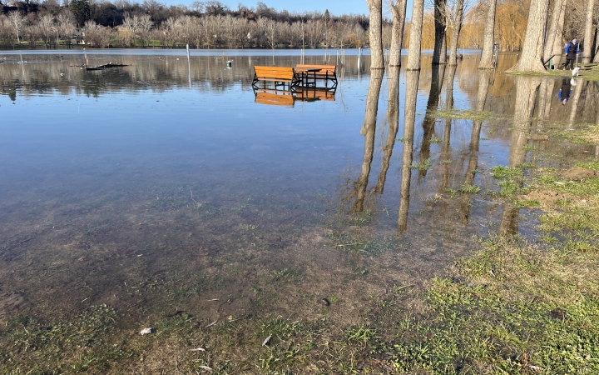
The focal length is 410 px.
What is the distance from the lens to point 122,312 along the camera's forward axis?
3.06 m

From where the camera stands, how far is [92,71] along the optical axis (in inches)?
1164

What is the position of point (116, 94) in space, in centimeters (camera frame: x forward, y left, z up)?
(1692, 746, 379)

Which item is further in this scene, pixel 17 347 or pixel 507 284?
pixel 507 284

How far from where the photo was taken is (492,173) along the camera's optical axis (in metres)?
6.19

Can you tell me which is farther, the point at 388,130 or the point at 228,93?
the point at 228,93

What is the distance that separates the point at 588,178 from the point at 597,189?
0.49 metres

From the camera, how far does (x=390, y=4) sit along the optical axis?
2531 centimetres

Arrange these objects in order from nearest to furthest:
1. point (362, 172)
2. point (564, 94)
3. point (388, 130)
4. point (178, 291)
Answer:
point (178, 291) → point (362, 172) → point (388, 130) → point (564, 94)

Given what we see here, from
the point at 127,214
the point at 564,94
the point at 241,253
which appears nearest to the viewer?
the point at 241,253

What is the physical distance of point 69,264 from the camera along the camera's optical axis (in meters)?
3.73

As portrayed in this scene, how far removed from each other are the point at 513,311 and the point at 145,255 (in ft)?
10.3

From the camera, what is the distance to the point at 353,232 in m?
4.36

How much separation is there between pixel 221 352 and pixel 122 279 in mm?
1338

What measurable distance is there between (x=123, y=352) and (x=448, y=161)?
579 cm

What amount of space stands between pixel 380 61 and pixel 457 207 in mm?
23991

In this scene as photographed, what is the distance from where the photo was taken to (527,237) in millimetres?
4152

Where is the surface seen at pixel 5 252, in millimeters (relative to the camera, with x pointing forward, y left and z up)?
(3934, 2793, -612)

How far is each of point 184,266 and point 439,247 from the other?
2.41 m

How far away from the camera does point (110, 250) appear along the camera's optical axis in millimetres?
3988

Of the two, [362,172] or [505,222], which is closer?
[505,222]

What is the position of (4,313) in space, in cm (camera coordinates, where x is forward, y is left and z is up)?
(304, 217, -93)

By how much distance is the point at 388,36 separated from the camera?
78.7 meters
